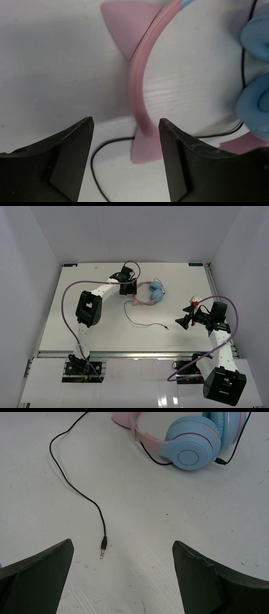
How far to the left or right of where the gripper is pointing is the plug seen at (103,549)? Reply in plain English.
Answer: The TCP must translate sideways to align with the plug seen at (103,549), by 36 mm to the left.
How much farther forward along the gripper's pointing direction is the plug seen at (103,549) than the fingertips? Reply in plain English.
Answer: Along where the gripper points, the separation between its tips and the plug seen at (103,549) is 70 mm.
